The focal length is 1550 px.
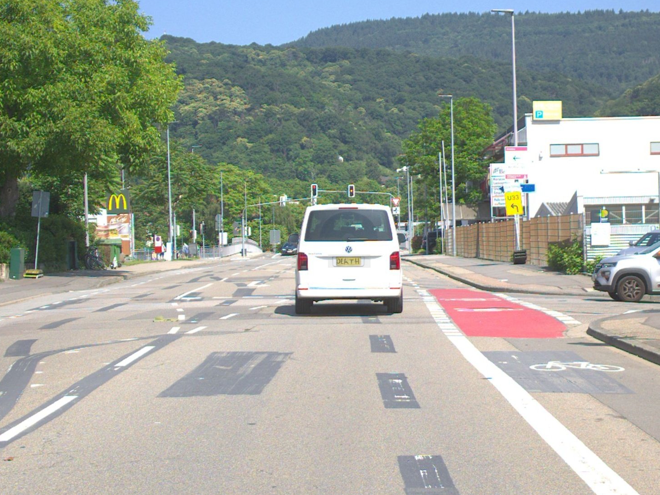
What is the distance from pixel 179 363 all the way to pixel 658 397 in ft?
19.8

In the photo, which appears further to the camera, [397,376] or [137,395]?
[397,376]

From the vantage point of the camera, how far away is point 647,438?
11.5 meters

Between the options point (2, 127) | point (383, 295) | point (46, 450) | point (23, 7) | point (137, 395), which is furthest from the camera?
point (2, 127)

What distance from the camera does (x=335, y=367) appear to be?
17430 millimetres

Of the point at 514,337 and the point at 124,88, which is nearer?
the point at 514,337

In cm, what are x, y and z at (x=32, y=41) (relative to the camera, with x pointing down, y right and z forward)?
(-704, -1025, 5368)

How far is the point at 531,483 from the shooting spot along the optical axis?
9429 millimetres

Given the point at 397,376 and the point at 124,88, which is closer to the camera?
the point at 397,376

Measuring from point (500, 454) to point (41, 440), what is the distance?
3.45m

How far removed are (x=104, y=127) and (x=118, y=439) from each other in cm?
4319

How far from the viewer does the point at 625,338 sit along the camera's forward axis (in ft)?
68.4

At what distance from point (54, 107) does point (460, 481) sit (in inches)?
1813

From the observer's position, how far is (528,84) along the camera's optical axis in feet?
184

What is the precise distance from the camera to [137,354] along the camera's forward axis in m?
19.7

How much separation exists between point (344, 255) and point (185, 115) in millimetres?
34477

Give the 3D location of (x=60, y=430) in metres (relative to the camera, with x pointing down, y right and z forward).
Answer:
(1.41, -2.09, 12.09)

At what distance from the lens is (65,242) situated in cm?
6000

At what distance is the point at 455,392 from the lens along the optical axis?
48.1 feet

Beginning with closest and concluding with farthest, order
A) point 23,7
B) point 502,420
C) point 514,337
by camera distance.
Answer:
point 502,420, point 514,337, point 23,7

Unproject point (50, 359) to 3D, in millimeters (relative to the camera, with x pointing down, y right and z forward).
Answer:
(1387, -3480, 19393)

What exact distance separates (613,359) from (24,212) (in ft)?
142

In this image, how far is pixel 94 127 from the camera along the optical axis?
53488 mm
